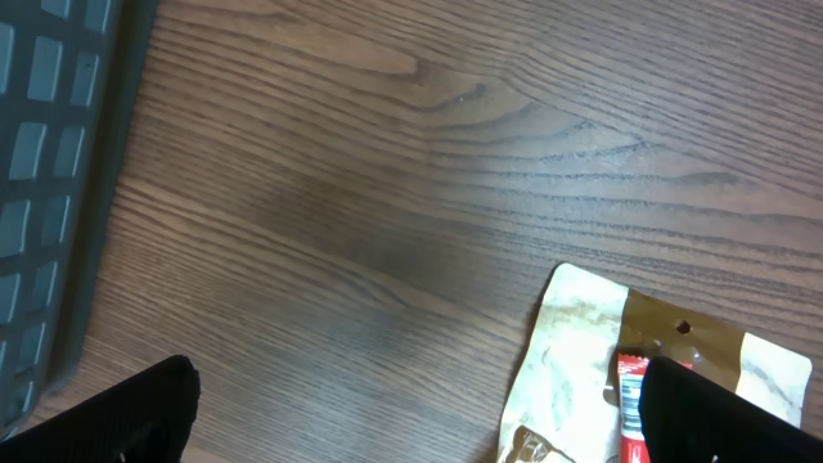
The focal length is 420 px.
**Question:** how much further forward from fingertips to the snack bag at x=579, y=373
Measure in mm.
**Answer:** 113

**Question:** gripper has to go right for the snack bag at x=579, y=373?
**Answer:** Yes.

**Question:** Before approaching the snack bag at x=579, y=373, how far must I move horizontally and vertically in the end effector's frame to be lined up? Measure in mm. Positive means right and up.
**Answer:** [98, -110]

